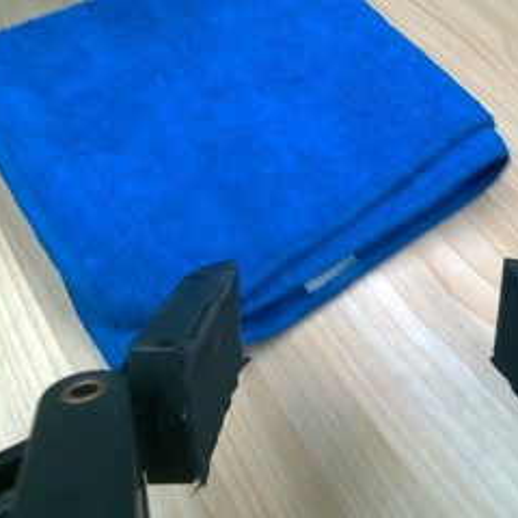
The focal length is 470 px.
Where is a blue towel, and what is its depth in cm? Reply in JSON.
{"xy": [214, 130], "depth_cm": 17.2}
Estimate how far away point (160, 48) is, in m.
0.19
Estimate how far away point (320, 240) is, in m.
0.16
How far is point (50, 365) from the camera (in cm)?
13.6
